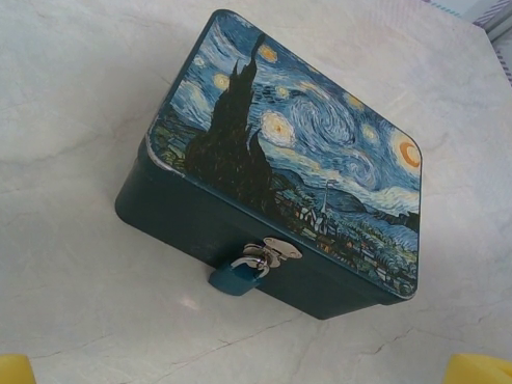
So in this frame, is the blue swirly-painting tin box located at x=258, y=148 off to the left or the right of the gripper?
right
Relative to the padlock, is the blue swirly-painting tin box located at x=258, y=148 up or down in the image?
up
